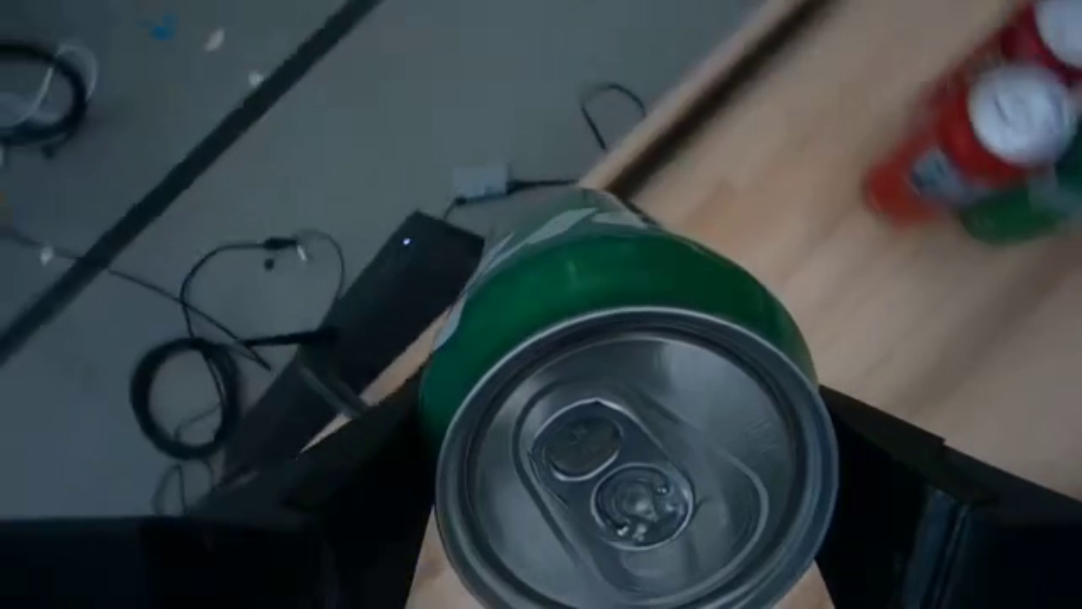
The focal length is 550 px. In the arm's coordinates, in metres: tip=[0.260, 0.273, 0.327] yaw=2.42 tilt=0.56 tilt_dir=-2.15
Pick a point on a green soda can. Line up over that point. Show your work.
Green soda can: at (617, 406)
Going straight down, the gripper lands at: (595, 405)
Error right in the picture ≈ 0.003 m
Error up in the picture ≈ -0.002 m
Picture right, in the arm's axes = (cos(yaw), sin(yaw)) = (cos(2.42), sin(2.42)) = (-0.751, 0.661)
Picture up, in the arm's axes = (-sin(yaw), cos(yaw)) = (-0.661, -0.751)
Move = error right × picture right + error up × picture up = 0.003 × (-0.751, 0.661) + (-0.002) × (-0.661, -0.751) = (-0.001, 0.003) m
Target = tip + move = (0.260, 0.273) + (-0.001, 0.003) = (0.259, 0.276) m
Length of the move = √((-0.001)² + 0.003²) = 0.003 m
Already lined up (within 0.02 m)? 0.003 < 0.02, so yes
